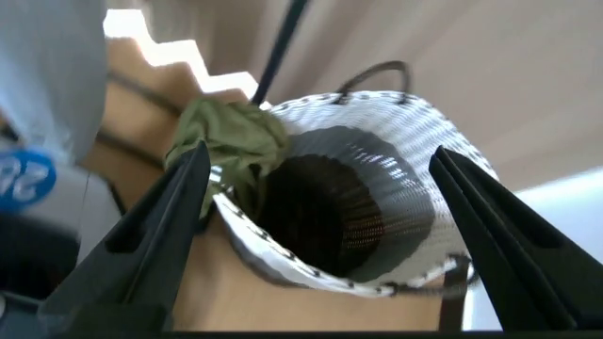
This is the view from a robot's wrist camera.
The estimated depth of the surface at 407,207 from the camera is 72 centimetres.
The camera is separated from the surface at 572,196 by 75 centimetres.
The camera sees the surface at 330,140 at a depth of 72 centimetres.
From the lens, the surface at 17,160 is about 47 centimetres away.
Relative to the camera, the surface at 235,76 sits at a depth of 89 centimetres.
